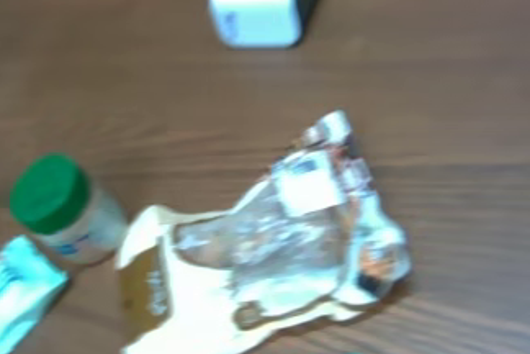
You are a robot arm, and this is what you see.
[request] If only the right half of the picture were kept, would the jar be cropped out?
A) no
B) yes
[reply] B) yes
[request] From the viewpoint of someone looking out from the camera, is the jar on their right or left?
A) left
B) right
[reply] A) left
